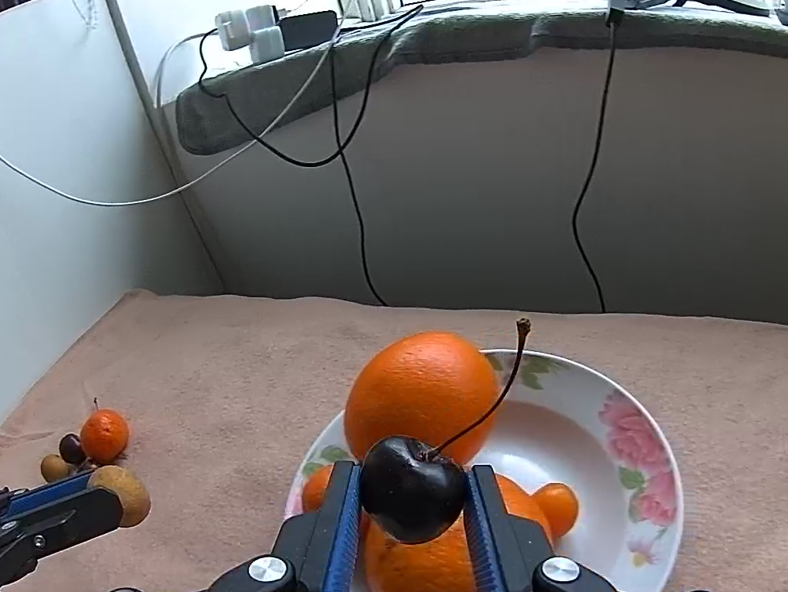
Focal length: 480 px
Q: open gripper how much for the dark cherry?
A: around 2.7 cm
Q: Estimate the real-world distance between the dark cherry @ (x=410, y=500) and the flowered plate @ (x=639, y=457).
A: around 13.9 cm
Q: From where the camera stands, is the dark cherry or the small mandarin closer?
A: the dark cherry
